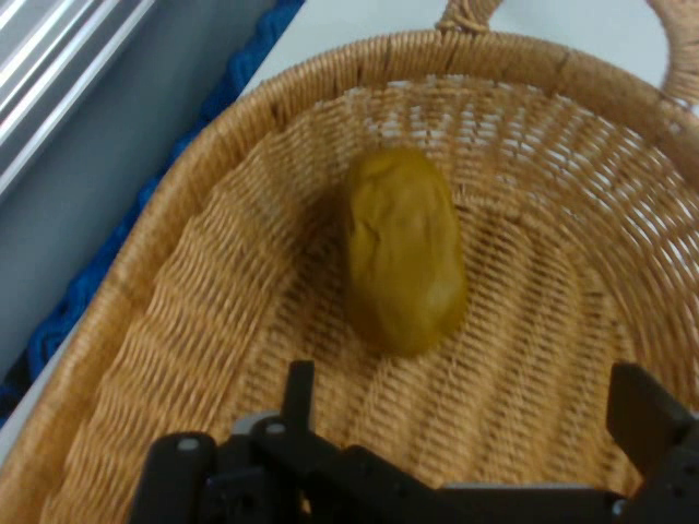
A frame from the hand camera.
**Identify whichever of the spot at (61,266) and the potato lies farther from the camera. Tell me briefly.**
It's the spot at (61,266).

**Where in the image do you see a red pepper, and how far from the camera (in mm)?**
I'd need a view that shows the red pepper, and this one doesn't.

